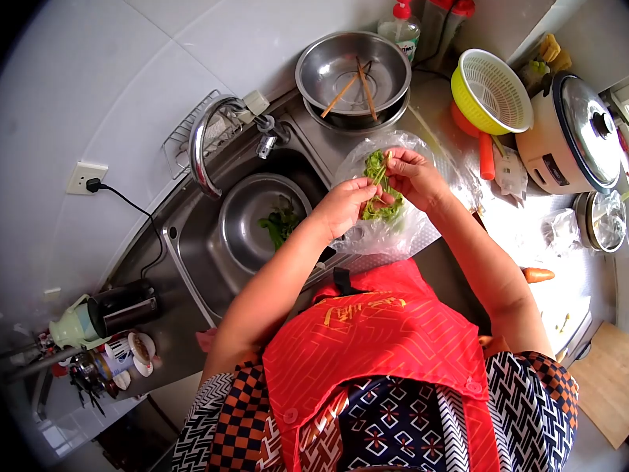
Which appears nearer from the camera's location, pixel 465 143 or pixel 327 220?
pixel 327 220

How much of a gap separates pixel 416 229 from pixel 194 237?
27.06 inches

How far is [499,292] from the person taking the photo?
0.913ft

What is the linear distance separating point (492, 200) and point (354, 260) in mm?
392

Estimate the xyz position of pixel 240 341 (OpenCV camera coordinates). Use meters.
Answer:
(-0.100, 0.138, 0.289)

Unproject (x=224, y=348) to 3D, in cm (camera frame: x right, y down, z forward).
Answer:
(-12.1, 14.6, 27.8)

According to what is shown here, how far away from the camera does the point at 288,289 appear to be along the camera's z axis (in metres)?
0.346

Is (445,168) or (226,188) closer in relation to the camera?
(445,168)

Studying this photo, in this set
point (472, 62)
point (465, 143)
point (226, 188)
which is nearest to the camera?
point (472, 62)

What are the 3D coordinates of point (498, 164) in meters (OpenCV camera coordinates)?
(0.462, -0.184, 0.461)

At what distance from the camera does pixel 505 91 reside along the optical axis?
14.66 inches

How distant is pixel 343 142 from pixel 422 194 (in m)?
0.344

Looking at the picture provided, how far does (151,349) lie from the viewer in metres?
0.696

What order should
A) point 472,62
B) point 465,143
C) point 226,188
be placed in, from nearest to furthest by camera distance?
point 472,62 < point 465,143 < point 226,188

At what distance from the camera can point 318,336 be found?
247mm

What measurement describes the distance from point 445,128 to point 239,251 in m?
0.714

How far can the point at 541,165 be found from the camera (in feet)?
1.196

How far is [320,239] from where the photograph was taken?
0.371m

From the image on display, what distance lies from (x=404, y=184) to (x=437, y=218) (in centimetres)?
8.9

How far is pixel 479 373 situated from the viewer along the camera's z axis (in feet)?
0.525

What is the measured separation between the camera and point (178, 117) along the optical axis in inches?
15.60

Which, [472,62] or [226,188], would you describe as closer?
[472,62]

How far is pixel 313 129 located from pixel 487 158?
438 millimetres
